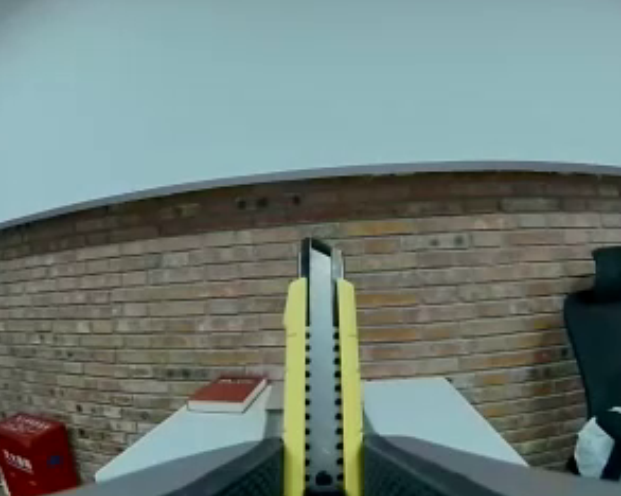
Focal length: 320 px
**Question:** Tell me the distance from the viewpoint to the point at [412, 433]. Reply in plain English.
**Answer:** 0.580 m or so.

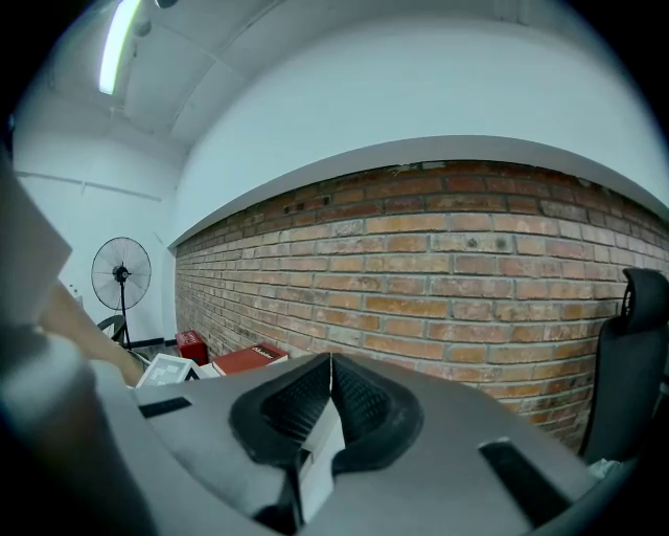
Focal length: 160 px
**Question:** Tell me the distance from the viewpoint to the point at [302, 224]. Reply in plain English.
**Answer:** 0.580 m or so.

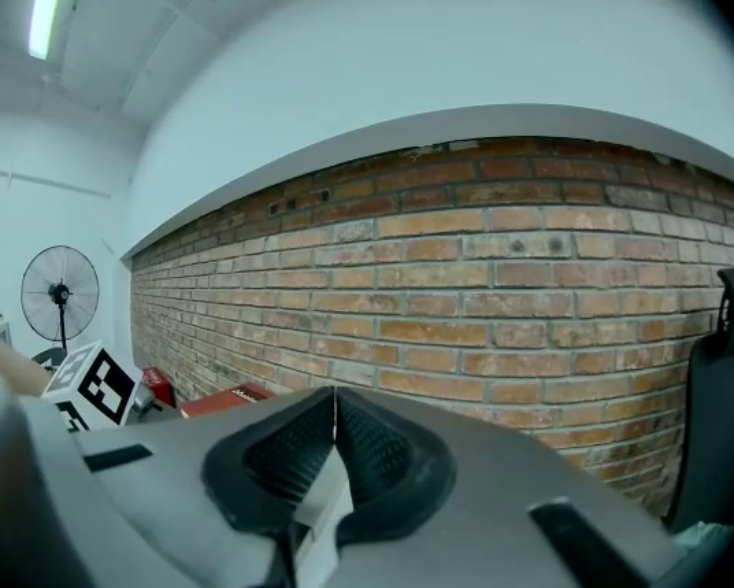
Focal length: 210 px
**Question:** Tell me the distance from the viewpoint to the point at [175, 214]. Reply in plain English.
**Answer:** 0.602 m or so.

